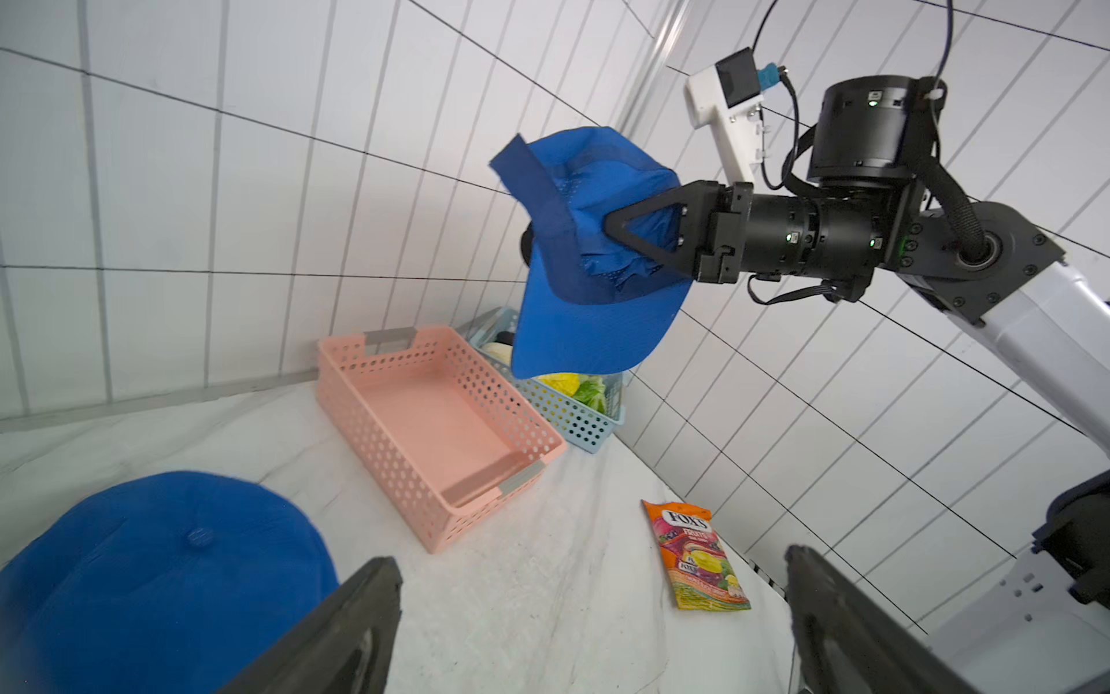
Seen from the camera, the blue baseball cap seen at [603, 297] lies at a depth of 31.6 centimeters.
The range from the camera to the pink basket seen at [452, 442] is 56.7 centimeters.
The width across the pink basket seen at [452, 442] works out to 21.4 centimeters.
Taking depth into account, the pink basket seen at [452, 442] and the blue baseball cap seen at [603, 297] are 36.2 centimeters apart.
